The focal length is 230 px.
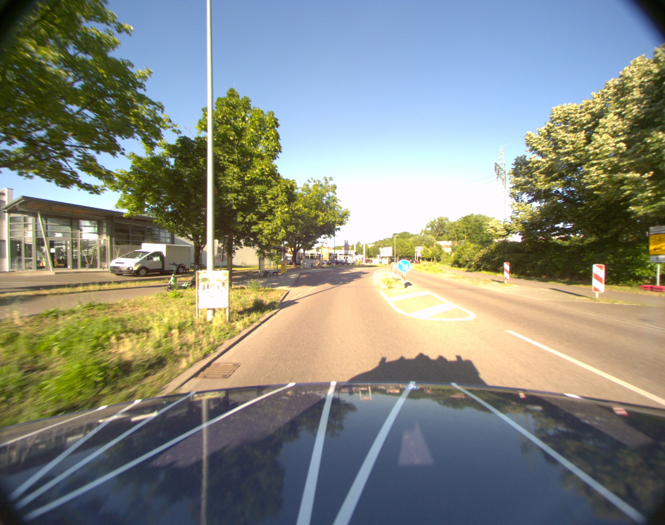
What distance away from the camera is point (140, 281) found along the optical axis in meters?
14.3

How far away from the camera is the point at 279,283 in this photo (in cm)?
1536

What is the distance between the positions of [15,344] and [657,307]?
16.3m

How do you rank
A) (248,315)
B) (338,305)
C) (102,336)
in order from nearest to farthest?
1. (102,336)
2. (248,315)
3. (338,305)

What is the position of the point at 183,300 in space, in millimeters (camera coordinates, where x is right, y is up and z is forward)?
(-5221, -1240, 8091)

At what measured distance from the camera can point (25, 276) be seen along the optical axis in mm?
14587

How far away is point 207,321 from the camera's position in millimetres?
5505

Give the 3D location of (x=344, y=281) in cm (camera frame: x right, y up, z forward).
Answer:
(76, -118, 1694)

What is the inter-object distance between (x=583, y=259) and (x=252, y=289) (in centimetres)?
1952

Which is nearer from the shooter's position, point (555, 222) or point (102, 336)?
point (102, 336)

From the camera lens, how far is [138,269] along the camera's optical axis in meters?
16.0

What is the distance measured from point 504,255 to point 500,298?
1396 cm

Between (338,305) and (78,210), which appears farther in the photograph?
(78,210)

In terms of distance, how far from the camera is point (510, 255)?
20.7 m

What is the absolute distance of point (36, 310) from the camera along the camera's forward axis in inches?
251

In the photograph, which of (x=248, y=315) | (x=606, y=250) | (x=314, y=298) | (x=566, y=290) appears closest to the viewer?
(x=248, y=315)

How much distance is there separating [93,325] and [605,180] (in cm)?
1756

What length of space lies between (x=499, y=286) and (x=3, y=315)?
63.0ft

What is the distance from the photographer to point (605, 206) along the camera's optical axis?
13.1m

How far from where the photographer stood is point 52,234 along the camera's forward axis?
685 inches

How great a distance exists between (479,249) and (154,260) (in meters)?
33.4

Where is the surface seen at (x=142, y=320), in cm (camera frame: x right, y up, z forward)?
(-492, -141, 600)

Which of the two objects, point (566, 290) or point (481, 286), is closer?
point (566, 290)
